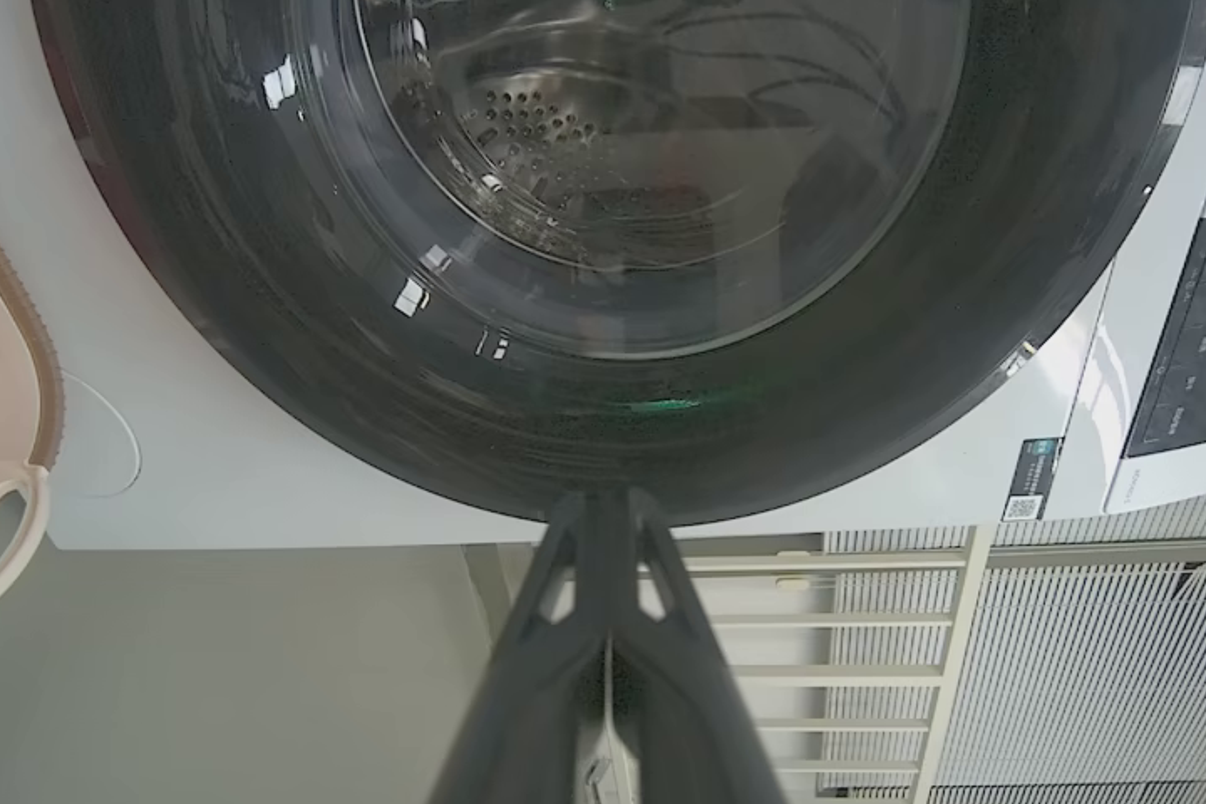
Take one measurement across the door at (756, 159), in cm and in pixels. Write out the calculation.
True size ≈ 46.9 cm
Opposite edges: (87, 159), (1163, 159)
Size in the image = 1163 − 87 = 1076 px
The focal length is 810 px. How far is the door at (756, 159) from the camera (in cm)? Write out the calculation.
Depth = focal length × true size ÷ size in the image = 810 × 46.9 ÷ 1076 = 35.3 cm
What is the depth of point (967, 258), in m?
0.381
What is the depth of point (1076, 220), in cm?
35.0
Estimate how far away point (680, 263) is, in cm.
43.8
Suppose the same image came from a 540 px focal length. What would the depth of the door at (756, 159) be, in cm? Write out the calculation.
Depth = focal length × true size ÷ size in the image = 540 × 46.9 ÷ 1076 = 23.5 cm
